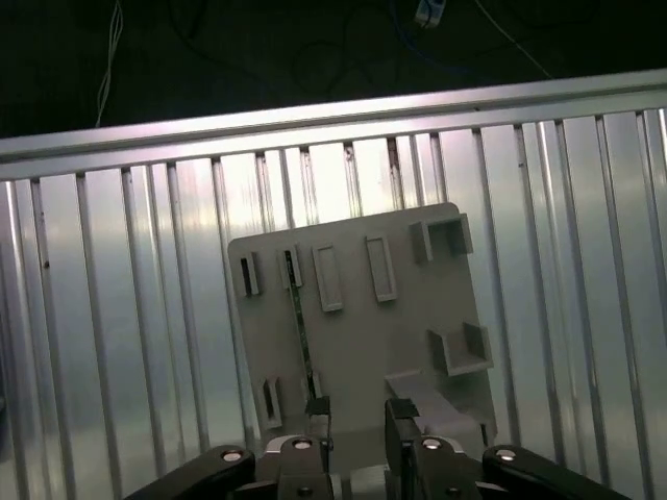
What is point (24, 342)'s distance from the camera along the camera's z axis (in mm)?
354

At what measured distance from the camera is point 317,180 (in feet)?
1.22

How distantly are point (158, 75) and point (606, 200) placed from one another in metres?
1.15

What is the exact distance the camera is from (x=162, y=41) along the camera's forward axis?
1143 mm

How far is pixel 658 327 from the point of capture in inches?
14.93

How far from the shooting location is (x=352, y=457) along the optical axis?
0.36 metres

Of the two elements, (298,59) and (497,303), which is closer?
(497,303)

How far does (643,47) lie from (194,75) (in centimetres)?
130.7

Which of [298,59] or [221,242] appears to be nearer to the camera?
[221,242]

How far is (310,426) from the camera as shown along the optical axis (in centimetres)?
13.5

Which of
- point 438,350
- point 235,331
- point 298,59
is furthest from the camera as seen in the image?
point 298,59

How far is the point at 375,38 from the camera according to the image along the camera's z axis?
116.5cm

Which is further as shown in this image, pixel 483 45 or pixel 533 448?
pixel 483 45

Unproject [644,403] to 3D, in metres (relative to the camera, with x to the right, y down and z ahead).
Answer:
(0.289, 0.136, 0.377)

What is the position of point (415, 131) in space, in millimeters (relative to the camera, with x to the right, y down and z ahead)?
(76, -113, 374)

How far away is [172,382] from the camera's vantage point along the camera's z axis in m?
0.36

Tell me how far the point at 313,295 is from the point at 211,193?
0.420ft

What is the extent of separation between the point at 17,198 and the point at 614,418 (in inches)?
22.55

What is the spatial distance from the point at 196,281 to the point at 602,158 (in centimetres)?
39.2

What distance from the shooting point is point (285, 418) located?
0.35 meters

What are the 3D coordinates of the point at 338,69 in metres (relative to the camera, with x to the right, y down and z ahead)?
(0.018, -0.525, 1.156)

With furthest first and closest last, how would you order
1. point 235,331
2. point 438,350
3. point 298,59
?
1. point 298,59
2. point 235,331
3. point 438,350

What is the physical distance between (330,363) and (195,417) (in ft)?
0.42
